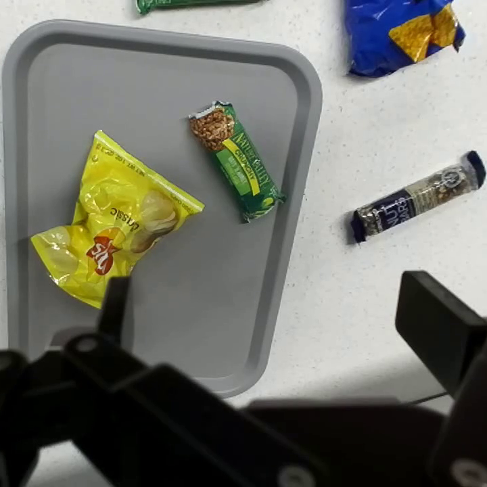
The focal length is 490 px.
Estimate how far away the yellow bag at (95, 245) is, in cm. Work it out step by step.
Physical size ≈ 14.7 cm
Endpoints: (63, 290), (150, 169)
Apparent size = √((150 - 63)² + (290 - 169)²) = 149 px
Distance = focal length × physical size / apparent size = 490 × 14.7 / 149 = 48.3 cm
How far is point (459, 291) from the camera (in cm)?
60.9
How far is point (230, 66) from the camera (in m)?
0.479
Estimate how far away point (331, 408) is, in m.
0.093
